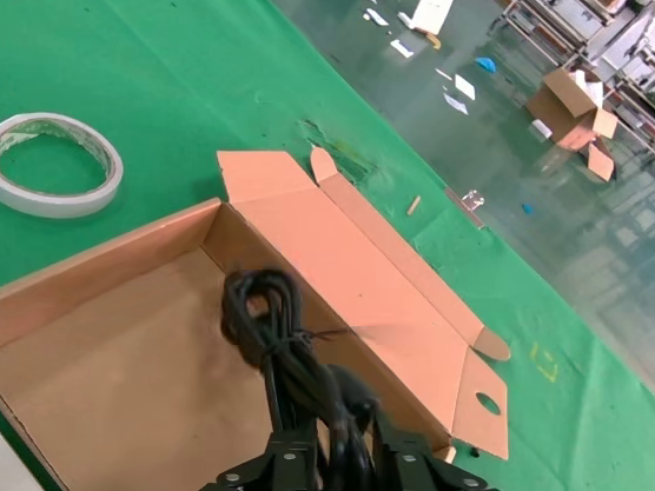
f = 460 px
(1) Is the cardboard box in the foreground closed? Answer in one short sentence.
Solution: No, its lid is open.
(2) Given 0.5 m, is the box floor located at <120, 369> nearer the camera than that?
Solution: Yes.
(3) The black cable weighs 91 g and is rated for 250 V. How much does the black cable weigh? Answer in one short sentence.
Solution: The black cable weighs 91 g.
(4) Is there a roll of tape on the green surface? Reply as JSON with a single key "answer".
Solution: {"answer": "yes"}
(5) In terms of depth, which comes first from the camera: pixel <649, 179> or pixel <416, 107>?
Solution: pixel <416, 107>
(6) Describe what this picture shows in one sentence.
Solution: A gripper holds a bundled black cable over an open cardboard box on a green surface, with a roll of tape nearby and a littered floor in the background.
